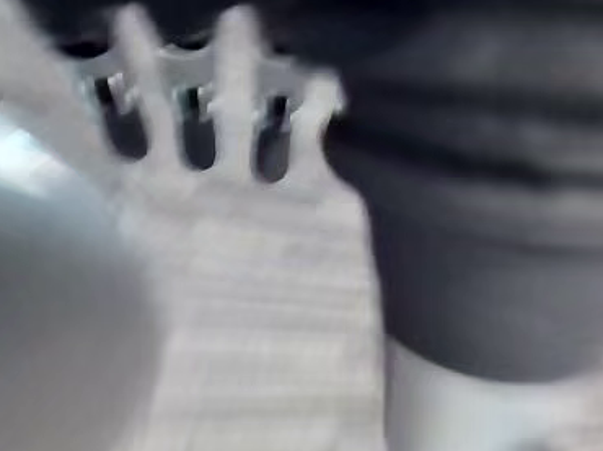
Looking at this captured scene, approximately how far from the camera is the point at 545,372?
7.7 centimetres

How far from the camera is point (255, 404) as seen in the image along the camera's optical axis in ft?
1.97

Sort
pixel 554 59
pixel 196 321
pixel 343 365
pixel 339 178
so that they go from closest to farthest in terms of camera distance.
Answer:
pixel 554 59 → pixel 339 178 → pixel 196 321 → pixel 343 365

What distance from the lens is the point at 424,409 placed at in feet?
0.28

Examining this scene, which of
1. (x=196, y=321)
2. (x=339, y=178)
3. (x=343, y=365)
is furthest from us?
(x=343, y=365)

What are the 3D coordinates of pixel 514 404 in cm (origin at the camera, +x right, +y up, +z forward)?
(3.4, -2.9, 8.1)

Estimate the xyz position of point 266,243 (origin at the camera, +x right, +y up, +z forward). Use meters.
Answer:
(-0.047, -0.024, 0.634)

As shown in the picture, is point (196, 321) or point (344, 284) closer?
point (196, 321)

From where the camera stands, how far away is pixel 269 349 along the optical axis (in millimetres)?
621

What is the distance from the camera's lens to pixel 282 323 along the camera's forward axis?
2.085 ft

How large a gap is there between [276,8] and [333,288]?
0.64 meters

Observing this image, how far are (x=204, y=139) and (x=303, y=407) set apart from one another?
0.53 metres

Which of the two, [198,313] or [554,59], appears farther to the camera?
[198,313]

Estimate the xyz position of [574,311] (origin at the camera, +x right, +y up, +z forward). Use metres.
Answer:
(0.037, -0.012, 0.072)

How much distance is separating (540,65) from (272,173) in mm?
148

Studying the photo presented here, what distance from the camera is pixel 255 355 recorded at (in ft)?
1.99

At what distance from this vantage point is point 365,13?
56mm

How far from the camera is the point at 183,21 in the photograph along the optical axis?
0.07 meters

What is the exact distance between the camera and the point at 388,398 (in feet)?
0.31

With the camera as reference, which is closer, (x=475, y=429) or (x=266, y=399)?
(x=475, y=429)

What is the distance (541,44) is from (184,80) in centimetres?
13.1

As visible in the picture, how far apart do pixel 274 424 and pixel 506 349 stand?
23.24 inches

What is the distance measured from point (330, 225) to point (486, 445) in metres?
0.61
